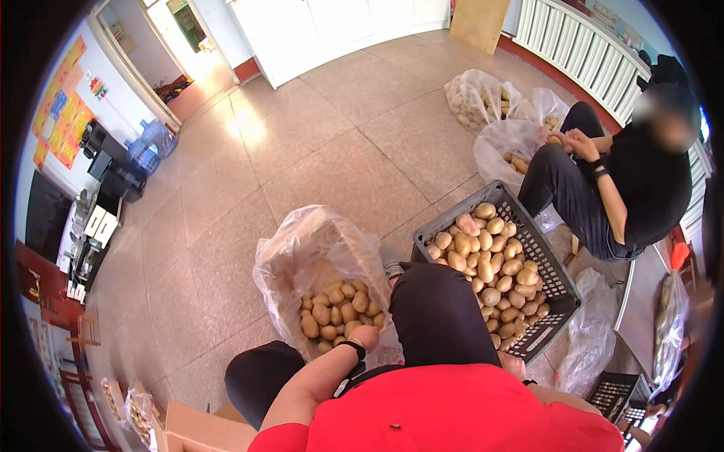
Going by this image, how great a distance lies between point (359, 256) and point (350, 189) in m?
0.402

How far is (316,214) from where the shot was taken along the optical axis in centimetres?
75.2

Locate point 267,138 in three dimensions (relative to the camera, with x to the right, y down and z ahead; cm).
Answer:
(-58.8, -54.7, 120.3)

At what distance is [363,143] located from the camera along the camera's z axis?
3.520 feet

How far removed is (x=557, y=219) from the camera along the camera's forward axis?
69.3 centimetres

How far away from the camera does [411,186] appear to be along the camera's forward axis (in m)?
0.961

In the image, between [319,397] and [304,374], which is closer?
[319,397]

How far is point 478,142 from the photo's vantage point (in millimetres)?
892

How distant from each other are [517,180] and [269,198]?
1.067 metres

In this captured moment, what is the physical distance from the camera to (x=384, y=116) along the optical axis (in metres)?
1.125

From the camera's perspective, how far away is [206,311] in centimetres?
87.3

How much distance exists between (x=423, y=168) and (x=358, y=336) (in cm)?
75.0

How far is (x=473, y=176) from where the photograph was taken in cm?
94.1

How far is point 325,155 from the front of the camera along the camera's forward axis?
1080 millimetres

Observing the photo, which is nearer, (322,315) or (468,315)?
(468,315)

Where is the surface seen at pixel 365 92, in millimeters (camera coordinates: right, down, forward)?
(-13, -844, 1232)

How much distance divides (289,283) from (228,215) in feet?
1.856

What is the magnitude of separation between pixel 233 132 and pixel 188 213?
60.5 centimetres

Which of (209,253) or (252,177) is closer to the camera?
(209,253)

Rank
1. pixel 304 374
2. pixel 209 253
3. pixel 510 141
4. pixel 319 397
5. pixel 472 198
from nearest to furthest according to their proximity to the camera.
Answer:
pixel 319 397 < pixel 304 374 < pixel 472 198 < pixel 510 141 < pixel 209 253

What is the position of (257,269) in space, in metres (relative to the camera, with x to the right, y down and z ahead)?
(-0.349, 0.125, 0.676)

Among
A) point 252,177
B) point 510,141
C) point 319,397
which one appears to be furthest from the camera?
point 252,177

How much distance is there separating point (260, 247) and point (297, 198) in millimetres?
323
